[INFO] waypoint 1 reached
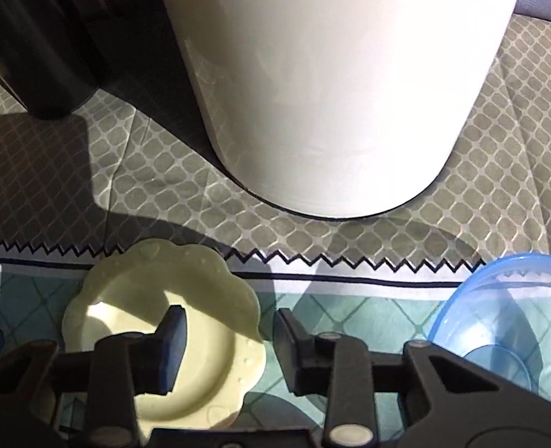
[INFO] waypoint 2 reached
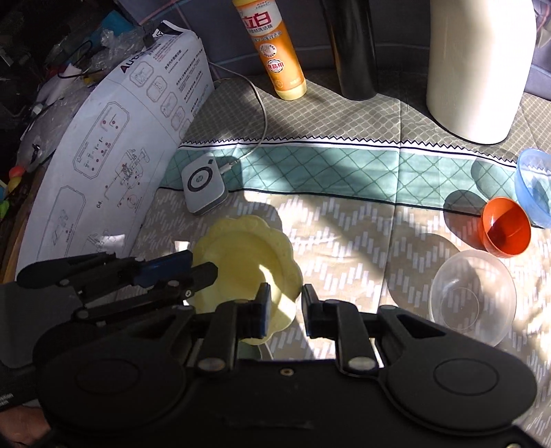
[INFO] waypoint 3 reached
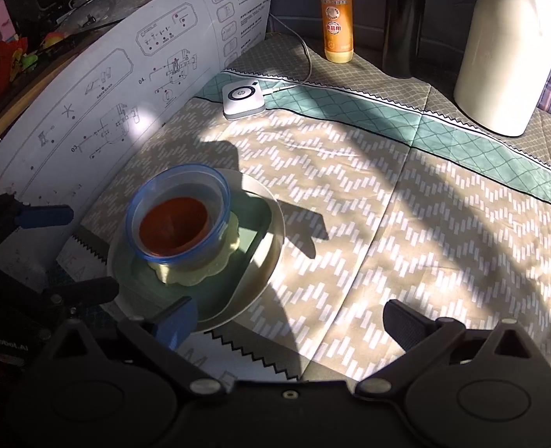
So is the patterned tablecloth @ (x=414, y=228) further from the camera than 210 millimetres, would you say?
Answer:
Yes
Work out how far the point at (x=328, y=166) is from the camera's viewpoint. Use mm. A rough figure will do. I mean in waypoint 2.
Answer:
314
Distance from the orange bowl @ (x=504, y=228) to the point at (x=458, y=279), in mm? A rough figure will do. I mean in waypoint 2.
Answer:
87
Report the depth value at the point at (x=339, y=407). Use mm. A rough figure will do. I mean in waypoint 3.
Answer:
49
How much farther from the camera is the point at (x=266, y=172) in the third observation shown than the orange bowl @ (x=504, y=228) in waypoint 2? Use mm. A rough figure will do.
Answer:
130
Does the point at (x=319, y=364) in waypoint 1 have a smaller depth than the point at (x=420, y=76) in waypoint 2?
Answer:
Yes
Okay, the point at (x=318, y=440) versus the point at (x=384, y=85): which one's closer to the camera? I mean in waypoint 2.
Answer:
point at (x=318, y=440)
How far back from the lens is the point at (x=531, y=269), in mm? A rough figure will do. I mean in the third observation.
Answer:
218
